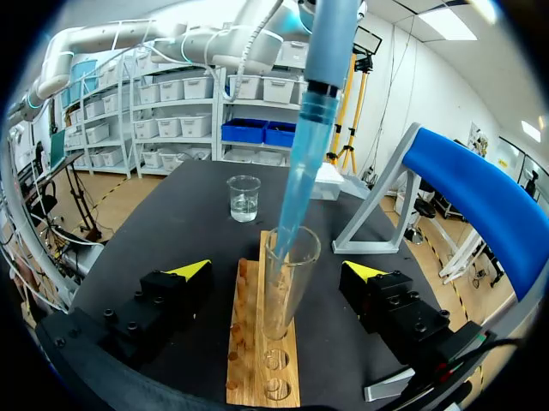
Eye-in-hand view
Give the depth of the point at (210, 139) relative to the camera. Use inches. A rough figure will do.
approx. 67 in
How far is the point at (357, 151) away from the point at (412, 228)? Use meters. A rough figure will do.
approx. 1.26 m
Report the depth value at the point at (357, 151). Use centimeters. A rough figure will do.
approx. 227 cm
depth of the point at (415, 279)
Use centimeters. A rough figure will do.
approx. 27 cm
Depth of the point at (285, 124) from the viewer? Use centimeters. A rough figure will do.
approx. 203 cm
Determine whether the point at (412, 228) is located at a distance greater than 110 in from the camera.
nope
